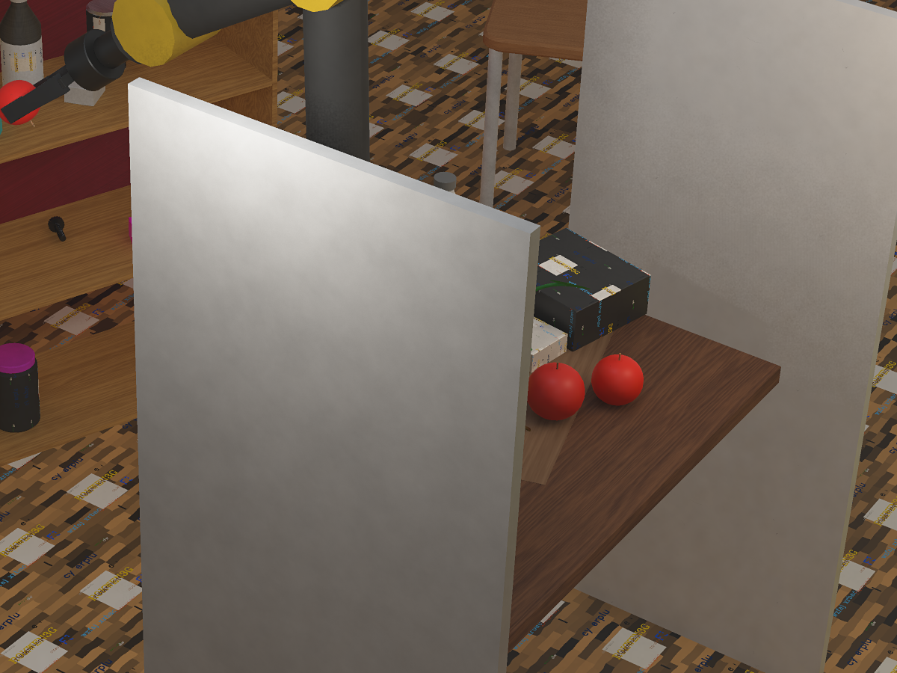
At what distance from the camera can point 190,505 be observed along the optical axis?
9.891 feet

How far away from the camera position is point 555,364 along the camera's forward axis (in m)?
3.205

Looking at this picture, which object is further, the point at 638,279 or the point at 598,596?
the point at 598,596

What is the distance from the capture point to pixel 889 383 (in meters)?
4.768

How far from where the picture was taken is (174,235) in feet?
9.241

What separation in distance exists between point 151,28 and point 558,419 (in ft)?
2.344

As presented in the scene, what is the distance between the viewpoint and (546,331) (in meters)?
3.339

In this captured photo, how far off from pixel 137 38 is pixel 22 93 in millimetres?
242

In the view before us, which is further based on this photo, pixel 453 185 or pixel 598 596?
pixel 598 596

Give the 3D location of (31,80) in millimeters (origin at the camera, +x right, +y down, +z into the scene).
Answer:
(-703, -432, 4217)

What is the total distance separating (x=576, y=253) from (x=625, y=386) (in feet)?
0.957

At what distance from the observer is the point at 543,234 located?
5170mm

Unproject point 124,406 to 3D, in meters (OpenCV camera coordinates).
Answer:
(-0.593, 0.128, 4.573)

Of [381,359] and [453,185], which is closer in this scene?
[381,359]

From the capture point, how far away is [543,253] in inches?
135.42

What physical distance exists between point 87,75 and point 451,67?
8.607 ft

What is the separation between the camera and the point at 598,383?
322.8 cm

